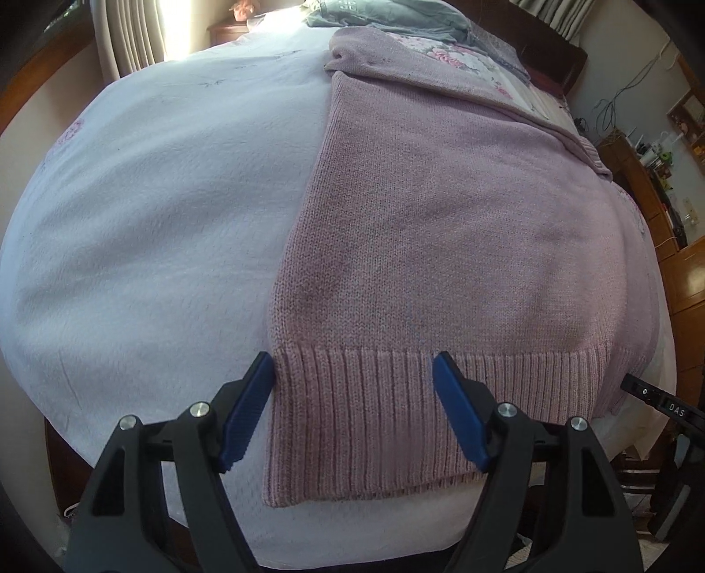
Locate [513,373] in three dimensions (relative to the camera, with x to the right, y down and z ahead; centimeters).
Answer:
(10.0, 5.3, 14.3)

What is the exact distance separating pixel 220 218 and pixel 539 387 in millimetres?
237

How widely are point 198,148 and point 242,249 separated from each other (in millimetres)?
116

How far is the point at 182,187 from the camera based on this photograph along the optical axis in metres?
0.160

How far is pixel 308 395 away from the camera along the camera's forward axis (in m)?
0.115

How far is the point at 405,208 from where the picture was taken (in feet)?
0.562

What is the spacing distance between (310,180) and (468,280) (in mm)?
119

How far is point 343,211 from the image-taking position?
158mm

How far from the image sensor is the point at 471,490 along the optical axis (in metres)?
0.119

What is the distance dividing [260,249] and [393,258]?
78 millimetres

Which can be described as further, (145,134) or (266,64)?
(266,64)

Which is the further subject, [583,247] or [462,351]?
[583,247]

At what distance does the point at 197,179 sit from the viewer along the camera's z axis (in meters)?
0.163

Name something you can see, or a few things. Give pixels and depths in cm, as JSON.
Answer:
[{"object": "pink sweater", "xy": [440, 229], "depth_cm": 17.2}, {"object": "bed", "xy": [154, 220], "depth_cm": 14.8}]

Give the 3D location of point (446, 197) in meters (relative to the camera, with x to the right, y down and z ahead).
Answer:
(0.068, -0.068, 0.184)

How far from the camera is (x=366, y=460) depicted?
0.113m

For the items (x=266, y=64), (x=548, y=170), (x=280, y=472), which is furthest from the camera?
(x=266, y=64)

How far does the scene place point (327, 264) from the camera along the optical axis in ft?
0.471
